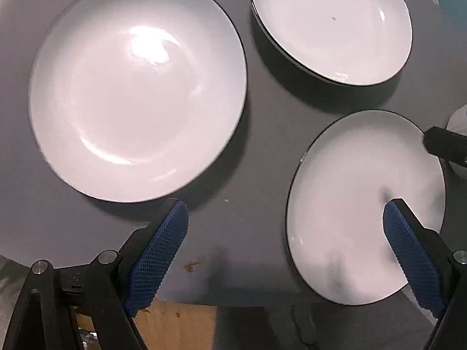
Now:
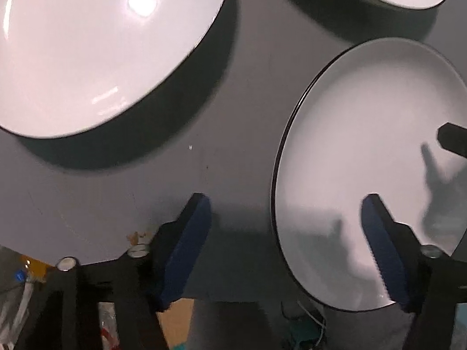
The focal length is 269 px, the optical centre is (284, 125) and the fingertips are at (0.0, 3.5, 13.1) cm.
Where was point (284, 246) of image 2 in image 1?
[301, 271]
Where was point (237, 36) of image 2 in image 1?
[251, 121]
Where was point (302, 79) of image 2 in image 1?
[300, 148]
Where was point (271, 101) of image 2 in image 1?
[279, 166]
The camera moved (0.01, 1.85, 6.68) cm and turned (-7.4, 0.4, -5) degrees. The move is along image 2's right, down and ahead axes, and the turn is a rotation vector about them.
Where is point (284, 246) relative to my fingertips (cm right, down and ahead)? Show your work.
In image 1: (301, 271)
Lens distortion: too large to triangulate
Depth ≈ 13.4 cm
Right of the camera ≈ 0.0 cm
Down from the camera ≈ 6.5 cm
From the fingertips = (right, down, depth) - fingertips = (0.0, 6.5, 13.4) - (0.0, 3.5, 13.1) = (0.0, 3.0, 0.3) cm
Would the fingertips close on that exact spot? no
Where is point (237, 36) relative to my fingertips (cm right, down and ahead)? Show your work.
In image 1: (251, 121)
Lens distortion: too large to triangulate
Depth ≈ 14.1 cm
Right of the camera ≈ -2.6 cm
Down from the camera ≈ -4.9 cm
From the fingertips = (right, down, depth) - fingertips = (-2.6, -4.9, 14.1) - (0.0, 3.5, 13.1) = (-2.6, -8.4, 1.0) cm
Would the fingertips close on that exact spot? no
